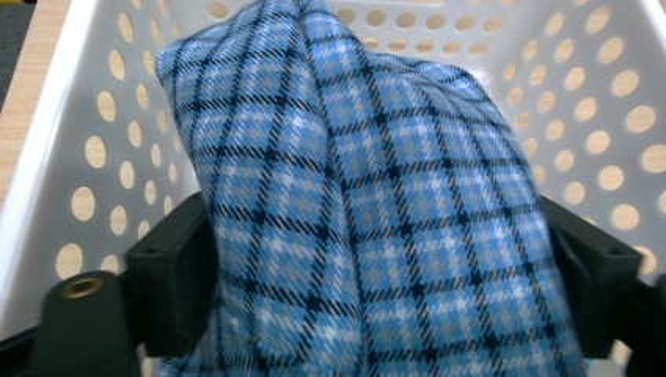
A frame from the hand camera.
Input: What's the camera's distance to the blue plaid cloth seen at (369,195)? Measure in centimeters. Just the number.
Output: 6.4
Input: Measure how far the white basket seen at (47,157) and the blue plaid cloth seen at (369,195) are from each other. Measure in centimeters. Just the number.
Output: 6.8
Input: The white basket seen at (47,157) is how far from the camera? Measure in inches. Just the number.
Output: 2.8
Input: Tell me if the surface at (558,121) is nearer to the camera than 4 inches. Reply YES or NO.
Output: NO
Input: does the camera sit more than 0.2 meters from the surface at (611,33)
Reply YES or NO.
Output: NO
